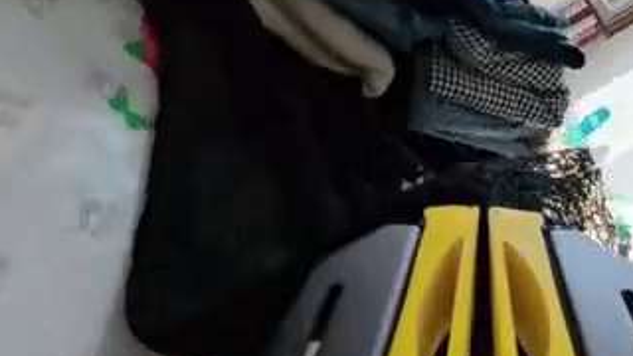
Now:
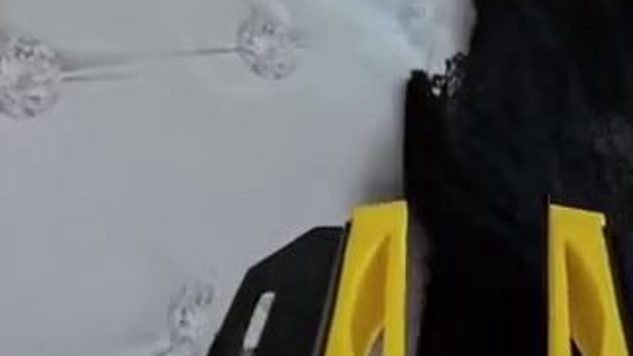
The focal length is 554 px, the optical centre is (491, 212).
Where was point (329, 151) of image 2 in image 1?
[40, 343]
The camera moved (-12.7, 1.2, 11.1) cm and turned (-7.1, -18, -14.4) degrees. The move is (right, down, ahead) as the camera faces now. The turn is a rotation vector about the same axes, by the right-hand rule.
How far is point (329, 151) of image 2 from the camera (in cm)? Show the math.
Same point in image 1: (40, 343)
Lens distortion: too large to triangulate
Estimated depth ~ 27.8 cm
